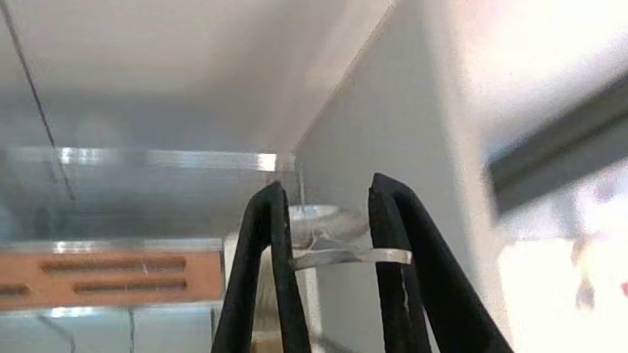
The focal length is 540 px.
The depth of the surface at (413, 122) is 39 cm.
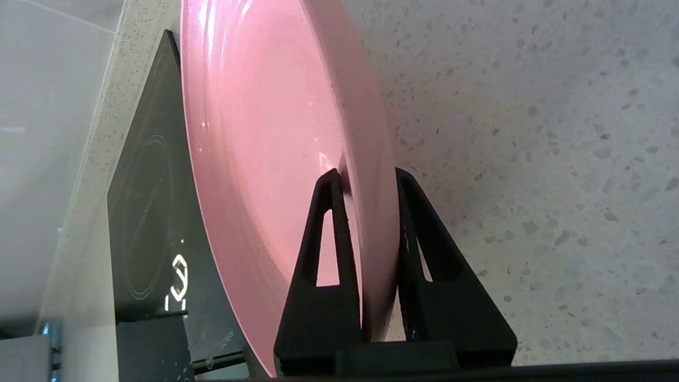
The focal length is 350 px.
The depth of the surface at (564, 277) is 12 cm.
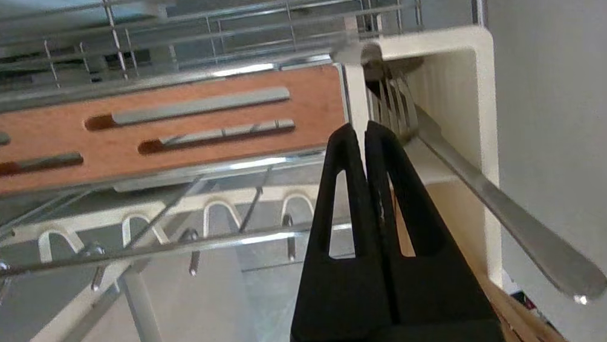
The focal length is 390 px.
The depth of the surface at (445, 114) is 25 cm.
